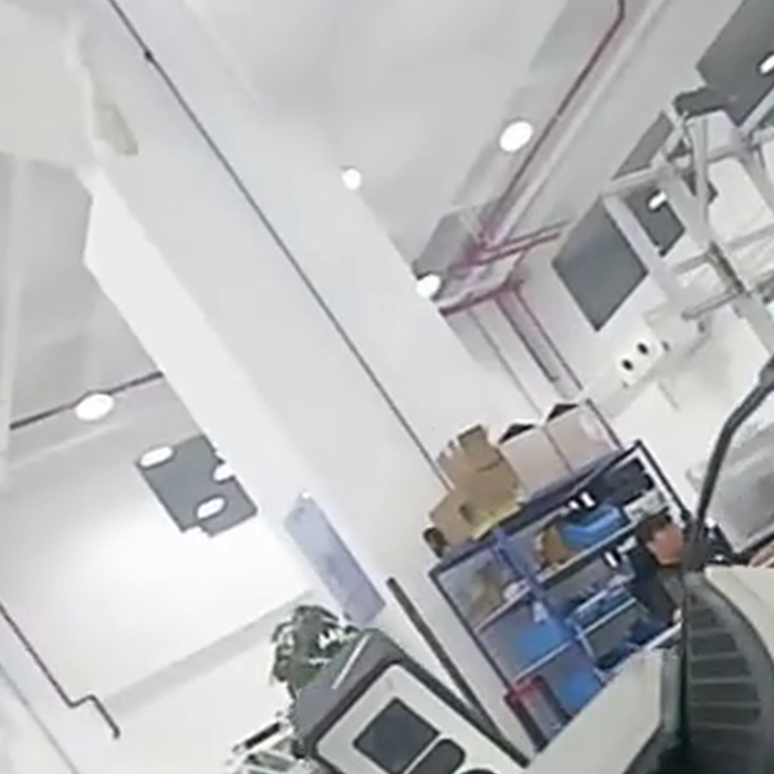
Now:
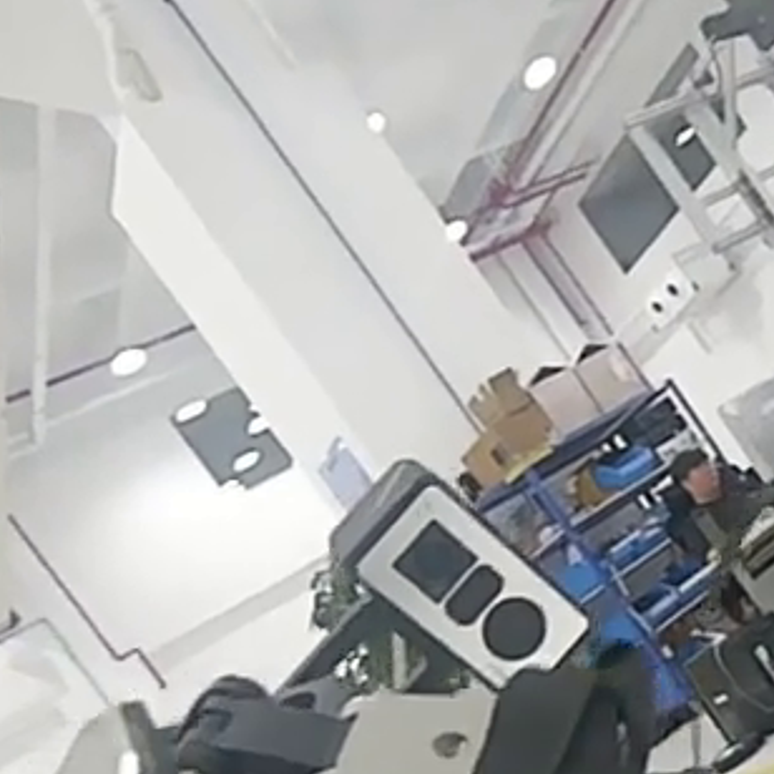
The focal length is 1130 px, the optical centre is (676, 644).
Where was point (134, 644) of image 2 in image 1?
[88, 691]
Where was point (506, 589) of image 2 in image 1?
[466, 761]
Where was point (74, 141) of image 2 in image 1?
[47, 191]
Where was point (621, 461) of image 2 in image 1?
[589, 519]
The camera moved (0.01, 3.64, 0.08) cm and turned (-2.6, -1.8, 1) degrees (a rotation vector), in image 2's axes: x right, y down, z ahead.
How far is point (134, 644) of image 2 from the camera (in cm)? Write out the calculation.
Same point in image 1: (88, 691)
Lens distortion: small
Corrected for the turn = (88, 691) rotated by (2.6, 1.8, -1) degrees = (133, 649)
Disparity in y = 649 - 644 = 5 px, too small to triangulate
Depth by eye: about 681.8 cm
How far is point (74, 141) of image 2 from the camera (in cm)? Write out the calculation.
Same point in image 1: (47, 191)
Lens distortion: too large to triangulate
Depth by eye: about 534.9 cm
